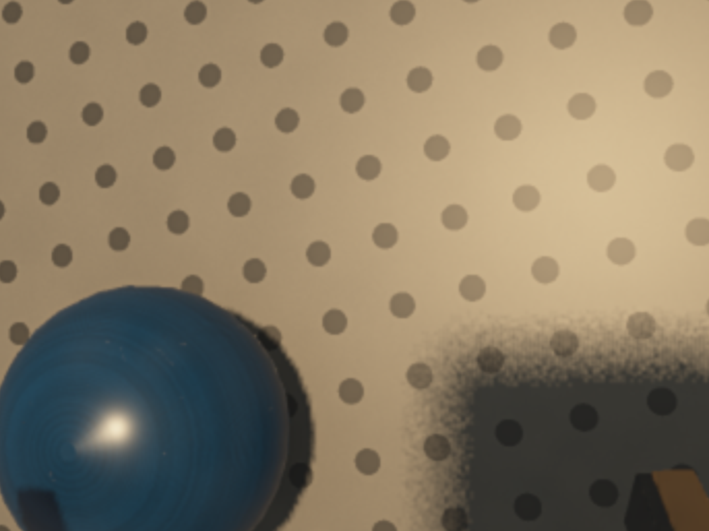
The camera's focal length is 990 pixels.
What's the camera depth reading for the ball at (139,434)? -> The depth is 6.5 inches.
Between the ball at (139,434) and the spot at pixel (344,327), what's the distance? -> They're about 2.4 inches apart.
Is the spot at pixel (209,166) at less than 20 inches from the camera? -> Yes
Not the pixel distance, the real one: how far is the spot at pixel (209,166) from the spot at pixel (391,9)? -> Roughly 2.1 inches.
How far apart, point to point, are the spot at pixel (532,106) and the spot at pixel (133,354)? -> Somewhere around 3.7 inches.
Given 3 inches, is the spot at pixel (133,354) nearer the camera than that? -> No
